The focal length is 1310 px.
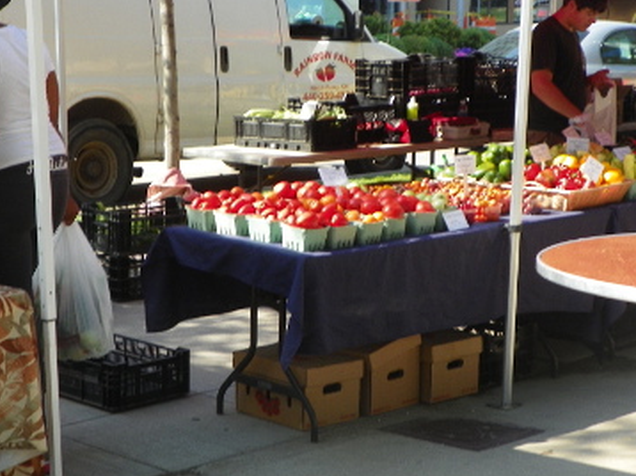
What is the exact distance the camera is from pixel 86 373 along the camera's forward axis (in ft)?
21.7

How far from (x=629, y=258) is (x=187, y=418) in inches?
128

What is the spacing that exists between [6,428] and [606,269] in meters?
2.26

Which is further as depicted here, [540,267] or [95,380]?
[95,380]

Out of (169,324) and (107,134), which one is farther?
(107,134)

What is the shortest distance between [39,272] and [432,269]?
216 cm

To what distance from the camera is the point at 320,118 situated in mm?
8536

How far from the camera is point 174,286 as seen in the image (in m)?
6.37

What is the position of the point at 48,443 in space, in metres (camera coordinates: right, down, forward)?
(-1.06, 0.81, 5.14)

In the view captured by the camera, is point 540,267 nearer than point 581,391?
Yes

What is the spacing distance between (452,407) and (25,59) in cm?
278

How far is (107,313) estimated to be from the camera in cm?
542

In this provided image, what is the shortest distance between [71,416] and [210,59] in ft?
21.5

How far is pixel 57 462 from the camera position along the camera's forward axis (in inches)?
188

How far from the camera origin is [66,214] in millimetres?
5445

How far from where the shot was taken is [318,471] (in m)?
5.60

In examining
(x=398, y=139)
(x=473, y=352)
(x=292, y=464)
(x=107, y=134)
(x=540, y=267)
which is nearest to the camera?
(x=540, y=267)

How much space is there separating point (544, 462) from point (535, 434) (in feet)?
1.37

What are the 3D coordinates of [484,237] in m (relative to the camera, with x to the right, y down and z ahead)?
(0.82, 0.00, 6.46)

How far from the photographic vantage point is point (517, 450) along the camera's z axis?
5.87 metres

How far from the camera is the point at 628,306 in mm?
7991

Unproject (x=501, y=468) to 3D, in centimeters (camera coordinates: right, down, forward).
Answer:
(79, 99, 563)

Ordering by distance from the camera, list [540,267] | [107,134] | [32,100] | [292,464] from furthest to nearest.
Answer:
[107,134] > [292,464] > [32,100] > [540,267]
